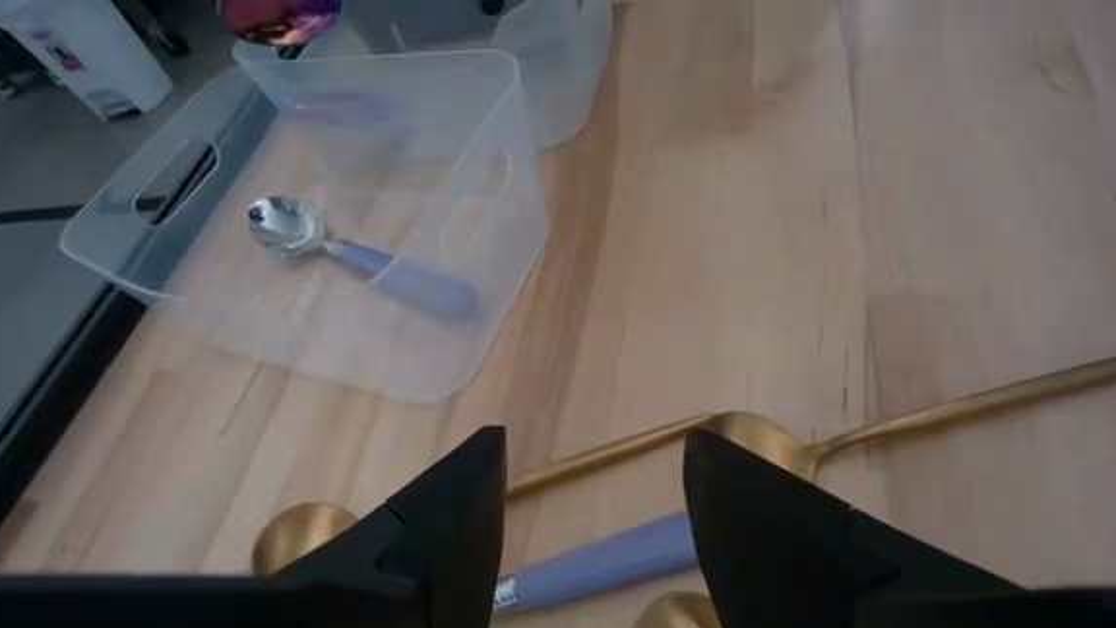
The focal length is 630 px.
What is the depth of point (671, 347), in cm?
25.3
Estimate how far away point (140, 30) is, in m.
2.801
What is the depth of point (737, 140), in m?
0.311
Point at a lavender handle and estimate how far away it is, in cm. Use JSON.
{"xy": [646, 553], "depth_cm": 20.4}
